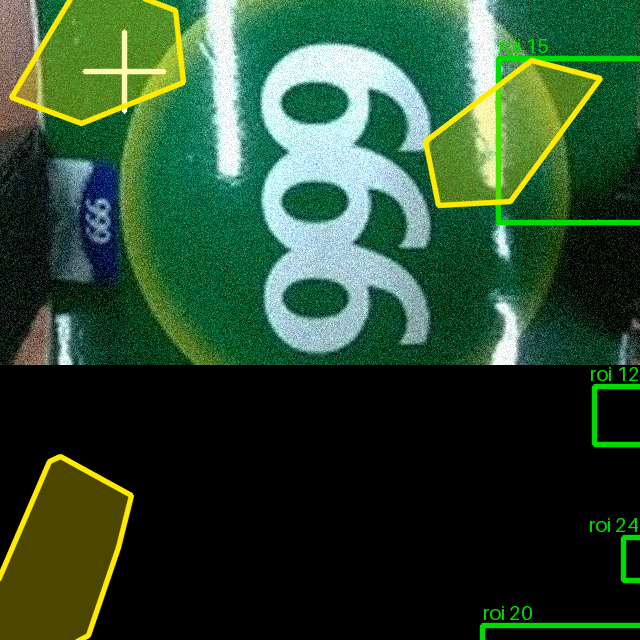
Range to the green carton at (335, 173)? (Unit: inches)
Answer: 3.3 inches
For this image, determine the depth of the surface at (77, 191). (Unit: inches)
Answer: 3.4 inches
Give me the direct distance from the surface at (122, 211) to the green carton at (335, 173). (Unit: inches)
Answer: 1.0 inches
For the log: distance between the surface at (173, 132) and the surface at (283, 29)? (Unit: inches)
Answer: 0.7 inches
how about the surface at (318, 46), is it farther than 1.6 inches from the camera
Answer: yes
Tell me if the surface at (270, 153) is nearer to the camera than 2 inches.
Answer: no
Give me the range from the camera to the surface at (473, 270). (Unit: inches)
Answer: 3.5 inches
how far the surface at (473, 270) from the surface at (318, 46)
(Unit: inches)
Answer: 1.2 inches
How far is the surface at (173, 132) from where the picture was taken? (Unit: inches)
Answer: 3.3 inches
